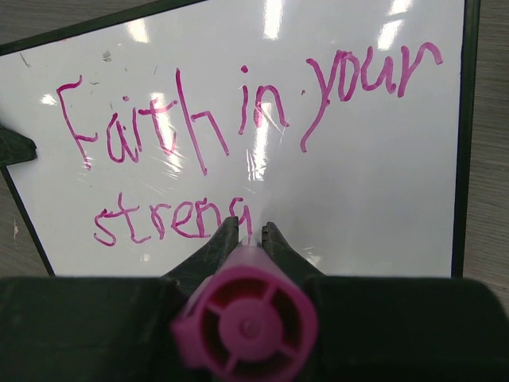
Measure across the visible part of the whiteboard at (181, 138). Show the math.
True size ≈ 25.6 cm
Edges: (30, 138), (457, 138)
Apparent size = 457 - 30 = 427 px
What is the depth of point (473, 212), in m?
0.221
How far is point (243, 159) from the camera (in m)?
0.177
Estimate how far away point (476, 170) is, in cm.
22.7
